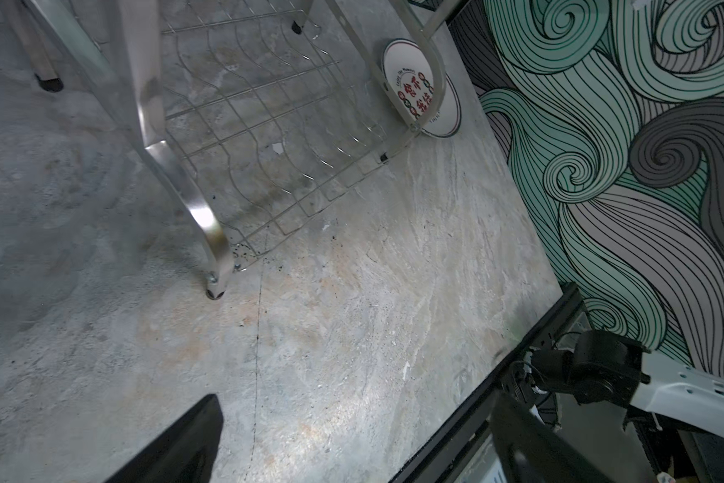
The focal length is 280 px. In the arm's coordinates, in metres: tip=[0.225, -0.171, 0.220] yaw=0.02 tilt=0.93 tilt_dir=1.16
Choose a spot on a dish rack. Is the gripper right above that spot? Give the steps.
Dish rack: at (227, 98)
Where the gripper would land: (244, 373)
Gap right in the image ≈ -0.054 m
Gap up in the image ≈ 0.289 m
Image right, in the arm's axes = (cos(yaw), sin(yaw)) = (cos(0.02), sin(0.02)) = (1.000, 0.020)
Image up, in the arm's axes = (-sin(yaw), cos(yaw)) = (-0.020, 1.000)
Move = gap right · image right + gap up · image up = -0.054 · (1.000, 0.020) + 0.289 · (-0.020, 1.000) = (-0.060, 0.288) m
Goal = tip + move = (0.225, -0.171) + (-0.060, 0.288) = (0.165, 0.117) m
Distance to move = √((-0.060)² + 0.288²) = 0.294 m
Lined up (within 0.02 m)? 0.294 ≥ 0.02, so no
